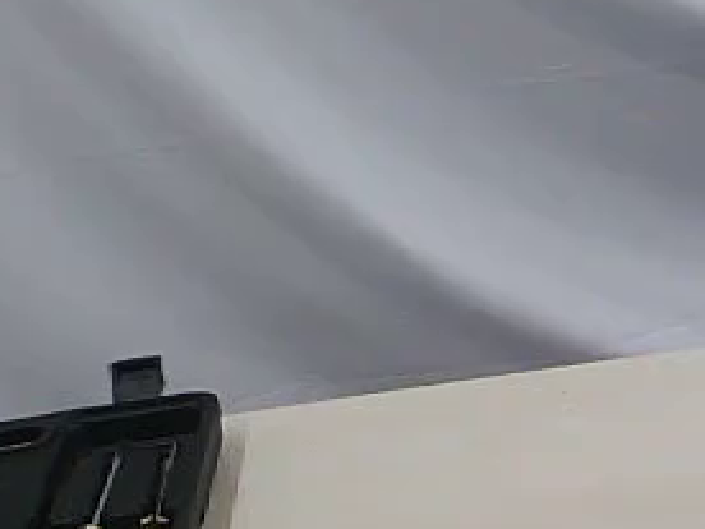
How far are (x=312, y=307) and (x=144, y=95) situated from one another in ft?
0.612

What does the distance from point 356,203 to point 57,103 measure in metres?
0.214

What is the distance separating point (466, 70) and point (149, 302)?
288 mm

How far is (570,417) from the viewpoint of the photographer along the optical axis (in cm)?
60.7

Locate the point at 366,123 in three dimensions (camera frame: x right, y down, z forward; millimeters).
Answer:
(10, -94, 853)

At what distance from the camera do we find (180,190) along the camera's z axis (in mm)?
891

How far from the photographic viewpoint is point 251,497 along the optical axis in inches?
23.69

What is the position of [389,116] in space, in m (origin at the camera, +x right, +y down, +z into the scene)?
(0.025, -0.099, 0.848)

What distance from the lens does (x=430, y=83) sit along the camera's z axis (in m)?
0.836

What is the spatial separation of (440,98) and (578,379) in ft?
0.857

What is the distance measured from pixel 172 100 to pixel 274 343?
18.8cm

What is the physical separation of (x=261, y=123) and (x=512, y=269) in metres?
0.198

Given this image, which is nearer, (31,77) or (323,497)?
(323,497)

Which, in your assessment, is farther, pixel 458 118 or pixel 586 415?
pixel 458 118

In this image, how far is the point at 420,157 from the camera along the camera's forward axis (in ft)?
2.808

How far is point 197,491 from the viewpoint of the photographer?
58.7 cm

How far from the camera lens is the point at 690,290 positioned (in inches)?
33.83

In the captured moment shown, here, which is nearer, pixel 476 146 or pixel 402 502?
pixel 402 502

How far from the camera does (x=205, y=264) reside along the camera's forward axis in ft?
2.983

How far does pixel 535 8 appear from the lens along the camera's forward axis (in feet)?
2.652

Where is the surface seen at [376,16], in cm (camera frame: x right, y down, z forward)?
(1.6, -16.0, 82.7)
